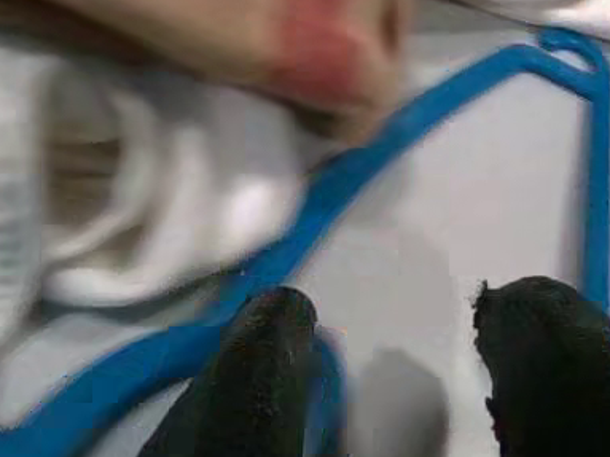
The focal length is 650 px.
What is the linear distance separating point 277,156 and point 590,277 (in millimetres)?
78

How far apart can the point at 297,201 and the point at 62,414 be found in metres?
0.06

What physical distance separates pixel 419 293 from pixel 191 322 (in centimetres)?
4.8

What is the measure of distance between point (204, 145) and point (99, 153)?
18 millimetres

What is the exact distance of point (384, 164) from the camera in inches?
5.84

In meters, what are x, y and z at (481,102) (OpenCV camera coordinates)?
(0.048, -0.034, 0.171)

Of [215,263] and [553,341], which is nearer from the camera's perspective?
[553,341]

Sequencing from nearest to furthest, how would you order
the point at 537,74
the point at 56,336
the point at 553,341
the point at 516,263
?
1. the point at 553,341
2. the point at 56,336
3. the point at 516,263
4. the point at 537,74

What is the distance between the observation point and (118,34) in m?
0.09

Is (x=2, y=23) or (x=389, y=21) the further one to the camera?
(x=389, y=21)

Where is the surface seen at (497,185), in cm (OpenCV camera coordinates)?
(4.7, -1.1, 15.6)

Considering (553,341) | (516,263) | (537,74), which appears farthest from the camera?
(537,74)

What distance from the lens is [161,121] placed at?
105 mm

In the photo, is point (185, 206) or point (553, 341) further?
point (185, 206)

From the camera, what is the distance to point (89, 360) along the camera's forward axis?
102 millimetres

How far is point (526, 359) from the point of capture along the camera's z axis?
85mm

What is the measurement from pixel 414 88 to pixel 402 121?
0.69 inches

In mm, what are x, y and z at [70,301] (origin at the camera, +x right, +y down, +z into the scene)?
(-36, 11, 101)

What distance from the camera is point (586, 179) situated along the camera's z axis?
0.17 m

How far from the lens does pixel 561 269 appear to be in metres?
0.14

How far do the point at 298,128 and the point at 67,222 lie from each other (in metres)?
0.05

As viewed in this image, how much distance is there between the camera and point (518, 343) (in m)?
0.09

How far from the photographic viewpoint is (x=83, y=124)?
9.9 cm
